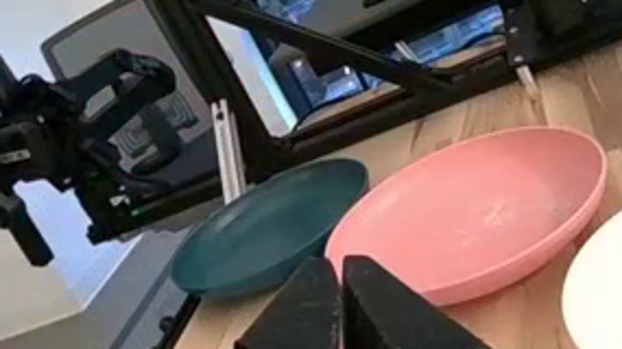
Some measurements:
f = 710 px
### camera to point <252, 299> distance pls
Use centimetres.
approximately 58.6 centimetres

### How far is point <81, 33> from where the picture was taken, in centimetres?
approximately 255.5 centimetres

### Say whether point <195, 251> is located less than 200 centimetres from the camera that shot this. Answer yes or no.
yes

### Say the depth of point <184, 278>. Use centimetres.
approximately 65.2 centimetres

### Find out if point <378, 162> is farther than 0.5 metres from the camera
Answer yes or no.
yes

